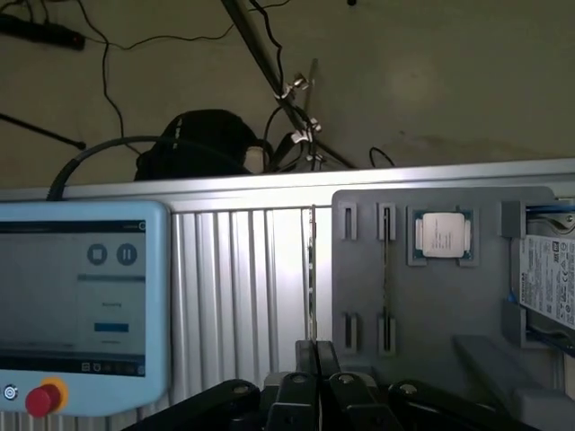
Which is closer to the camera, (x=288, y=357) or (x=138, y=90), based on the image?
(x=288, y=357)

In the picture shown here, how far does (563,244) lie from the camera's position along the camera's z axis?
0.251 metres

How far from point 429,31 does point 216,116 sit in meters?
0.771

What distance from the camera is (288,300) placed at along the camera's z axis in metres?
0.377

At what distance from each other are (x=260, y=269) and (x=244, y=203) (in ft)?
0.242

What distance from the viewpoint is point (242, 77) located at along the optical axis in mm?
1283

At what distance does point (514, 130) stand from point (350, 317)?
1103 millimetres

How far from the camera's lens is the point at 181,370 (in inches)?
15.50

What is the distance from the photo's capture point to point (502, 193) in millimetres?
337

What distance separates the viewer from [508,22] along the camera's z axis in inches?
45.04

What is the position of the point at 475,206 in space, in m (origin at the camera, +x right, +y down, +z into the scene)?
(0.182, -0.013, 0.339)

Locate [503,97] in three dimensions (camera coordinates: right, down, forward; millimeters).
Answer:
(707, -400, 1142)

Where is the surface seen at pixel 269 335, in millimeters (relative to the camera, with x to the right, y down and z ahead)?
(-18, 124, 379)

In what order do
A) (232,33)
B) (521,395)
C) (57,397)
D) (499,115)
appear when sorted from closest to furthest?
(521,395) < (57,397) < (499,115) < (232,33)

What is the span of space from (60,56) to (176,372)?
1.534 metres

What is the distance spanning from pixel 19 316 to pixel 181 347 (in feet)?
0.607

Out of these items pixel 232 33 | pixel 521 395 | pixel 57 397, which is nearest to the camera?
pixel 521 395

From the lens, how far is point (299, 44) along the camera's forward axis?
1.246 meters

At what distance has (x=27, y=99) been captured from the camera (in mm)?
1430

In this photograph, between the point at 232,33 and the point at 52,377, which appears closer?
the point at 52,377

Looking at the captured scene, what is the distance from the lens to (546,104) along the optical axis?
112.2 cm

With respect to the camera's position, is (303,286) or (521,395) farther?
(303,286)

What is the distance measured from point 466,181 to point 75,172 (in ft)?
4.757
